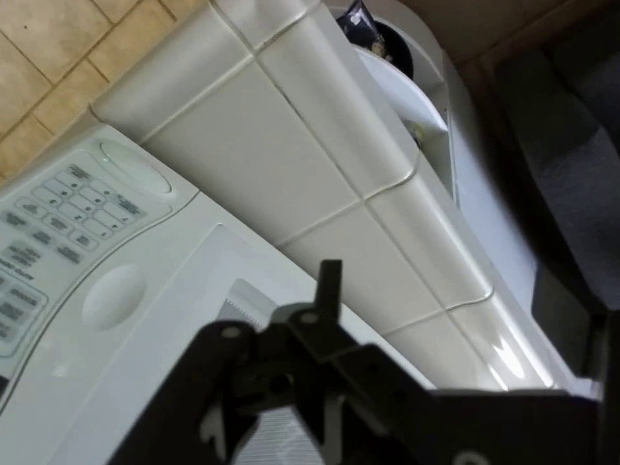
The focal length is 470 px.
depth of the door near [154, 343]: 320mm
the surface at [363, 167] camera range: 411mm
farther of the surface at [584, 66] and the surface at [555, 287]: the surface at [584, 66]
line length the door near [154, 343] to the surface at [363, 167]: 217mm
the surface at [586, 305] distance to camera: 124mm
the surface at [2, 237] distance to camera: 305mm
the surface at [572, 365] depth: 132mm
